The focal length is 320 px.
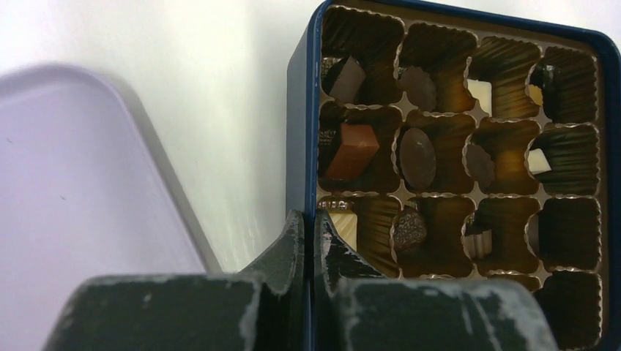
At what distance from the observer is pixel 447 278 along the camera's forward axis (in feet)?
0.546

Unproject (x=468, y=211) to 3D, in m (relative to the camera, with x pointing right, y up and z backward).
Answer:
(0.081, -0.019, -0.168)

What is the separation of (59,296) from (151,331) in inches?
7.51

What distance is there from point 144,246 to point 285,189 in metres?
0.088

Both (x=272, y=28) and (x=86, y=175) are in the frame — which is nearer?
(x=86, y=175)

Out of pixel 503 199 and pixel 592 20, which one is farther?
pixel 592 20

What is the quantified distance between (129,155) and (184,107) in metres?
0.043

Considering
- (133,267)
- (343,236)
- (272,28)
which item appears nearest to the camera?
(343,236)

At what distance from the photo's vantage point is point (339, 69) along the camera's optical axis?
0.170 m

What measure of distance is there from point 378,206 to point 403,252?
3.4cm

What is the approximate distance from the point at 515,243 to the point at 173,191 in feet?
0.661

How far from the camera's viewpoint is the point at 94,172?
17.7cm

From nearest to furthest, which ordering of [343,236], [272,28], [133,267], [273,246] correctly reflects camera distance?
[273,246], [343,236], [133,267], [272,28]

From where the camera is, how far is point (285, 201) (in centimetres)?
20.2

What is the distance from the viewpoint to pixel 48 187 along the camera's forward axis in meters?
0.172

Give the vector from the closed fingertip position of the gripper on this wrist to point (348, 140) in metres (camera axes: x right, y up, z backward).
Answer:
(0.018, 0.037, -0.008)

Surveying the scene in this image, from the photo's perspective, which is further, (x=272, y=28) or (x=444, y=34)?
(x=272, y=28)

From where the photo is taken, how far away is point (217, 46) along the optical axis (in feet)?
0.660

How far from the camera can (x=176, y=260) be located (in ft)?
0.602

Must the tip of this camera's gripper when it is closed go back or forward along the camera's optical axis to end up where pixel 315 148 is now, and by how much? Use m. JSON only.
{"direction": "back", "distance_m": 0.018}

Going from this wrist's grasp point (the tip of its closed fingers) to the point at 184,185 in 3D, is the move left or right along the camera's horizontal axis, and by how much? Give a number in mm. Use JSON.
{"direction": "left", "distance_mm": 77}

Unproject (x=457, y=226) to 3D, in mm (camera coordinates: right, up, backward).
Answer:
(77, -27, -171)

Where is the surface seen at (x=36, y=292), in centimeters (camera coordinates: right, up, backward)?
(-14.8, -6.1, -16.6)

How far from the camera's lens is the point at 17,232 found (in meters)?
0.167

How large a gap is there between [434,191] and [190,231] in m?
0.144

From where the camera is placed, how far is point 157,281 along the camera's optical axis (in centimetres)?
3.4

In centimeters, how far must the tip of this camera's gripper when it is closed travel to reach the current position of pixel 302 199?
1.6
